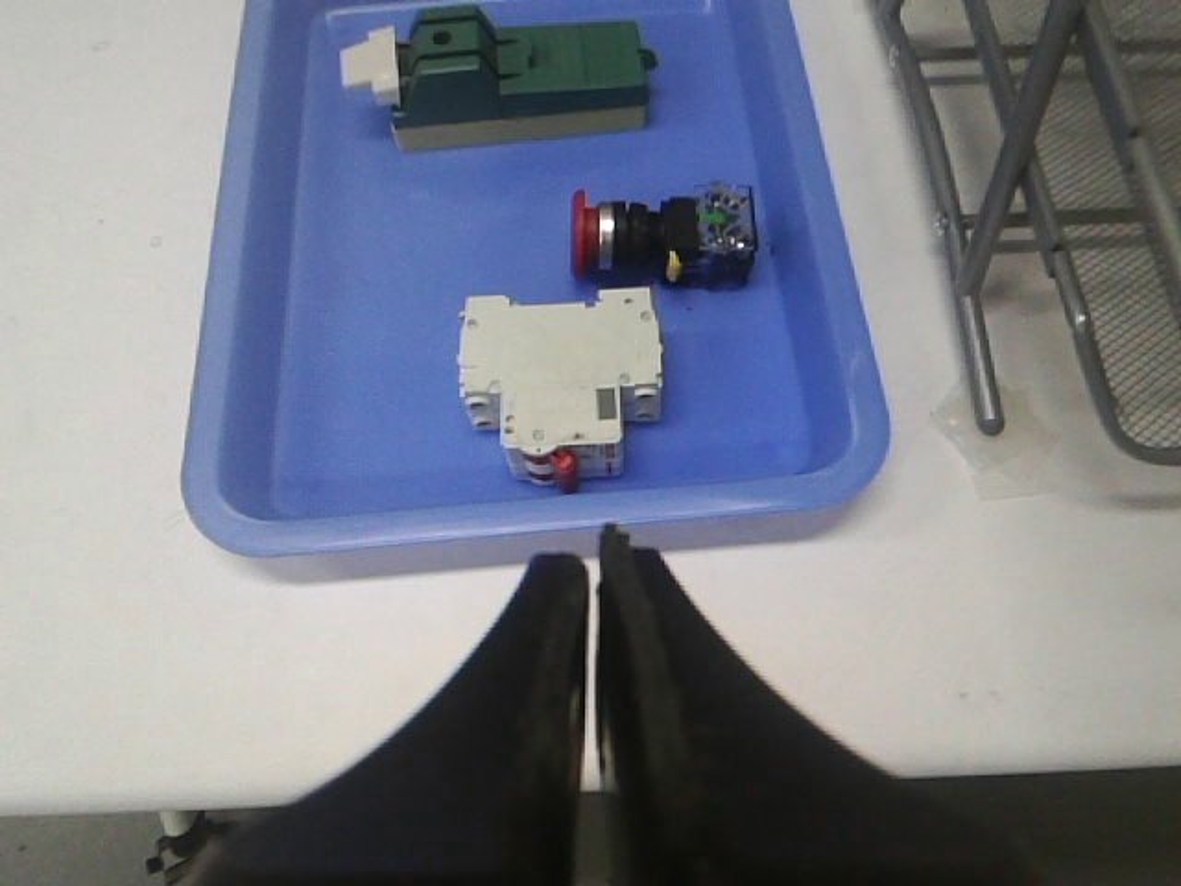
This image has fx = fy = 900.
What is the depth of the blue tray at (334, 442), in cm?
36.5
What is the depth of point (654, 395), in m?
0.340
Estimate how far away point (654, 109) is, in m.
0.440
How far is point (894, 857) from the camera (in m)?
0.056
